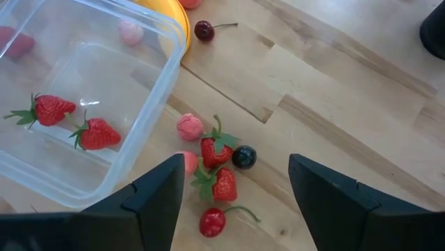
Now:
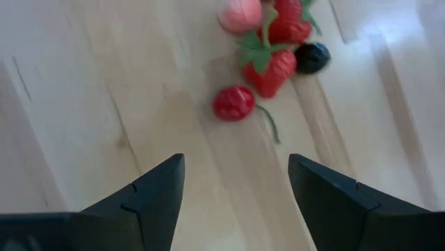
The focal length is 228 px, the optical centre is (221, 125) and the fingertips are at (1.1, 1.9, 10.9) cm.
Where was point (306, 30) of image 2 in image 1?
[226, 152]
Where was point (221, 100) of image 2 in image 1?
[203, 226]
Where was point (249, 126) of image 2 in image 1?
[233, 223]
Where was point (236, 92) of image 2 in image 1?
[208, 216]
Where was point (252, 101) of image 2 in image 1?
[222, 214]
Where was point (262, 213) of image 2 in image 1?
out of view
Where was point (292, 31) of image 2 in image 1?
[218, 159]
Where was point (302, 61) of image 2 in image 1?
[238, 163]
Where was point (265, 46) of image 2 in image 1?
[207, 177]
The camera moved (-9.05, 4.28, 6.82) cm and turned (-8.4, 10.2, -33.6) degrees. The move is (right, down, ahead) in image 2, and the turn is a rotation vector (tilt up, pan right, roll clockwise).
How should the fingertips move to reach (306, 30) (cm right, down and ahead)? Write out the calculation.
Match in image 1: (226, 152)
Lens distortion: small
Corrected for the turn = (226, 152) rotated by (8.4, -10.2, 33.6) degrees = (181, 107)
Disparity in x = 181 - 306 = -125 px
Pixels from centre = 181 - 221 = -40 px
Depth = (focal length · move right - pixels from centre · move ahead) / disparity = (228 · (-9.05) - (-40) · 6.82) / (-125) = (-2063.4 - (-272.8)) / (-125) = -1790.6 / (-125) = 14.3 cm
Right of the camera = (x - centre x) · depth / focal length = (306 - 221) · 14.3 / 228 = 5.3 cm
Down from the camera = (y - centre y) · depth / focal length = (30 - 125) · 14.3 / 228 = -6.0 cm
Offset = (right, down, depth) - fingertips = (5.3, -6.0, 14.3) - (1.1, 1.9, 10.9) = (4.2, -7.9, 3.4) cm
Between the fingers? no
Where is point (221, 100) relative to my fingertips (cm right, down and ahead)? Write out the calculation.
Match in image 1: (203, 226)
Lens distortion: small
Corrected for the turn = (203, 226) rotated by (8.4, -10.2, 33.6) degrees = (121, 156)
Disparity in x = 121 - 221 = -100 px
Pixels from centre = 121 - 221 = -100 px
Depth = (focal length · move right - pixels from centre · move ahead) / disparity = (228 · (-9.05) - (-100) · 6.82) / (-100) = (-2063.4 - (-682)) / (-100) = -1381.4 / (-100) = 13.8 cm
Right of the camera = (x - centre x) · depth / focal length = (221 - 221) · 13.8 / 228 = 0.0 cm
Down from the camera = (y - centre y) · depth / focal length = (100 - 125) · 13.8 / 228 = -1.5 cm
Offset = (right, down, depth) - fingertips = (0.0, -1.5, 13.8) - (1.1, 1.9, 10.9) = (-1.1, -3.4, 2.9) cm
Between the fingers? no
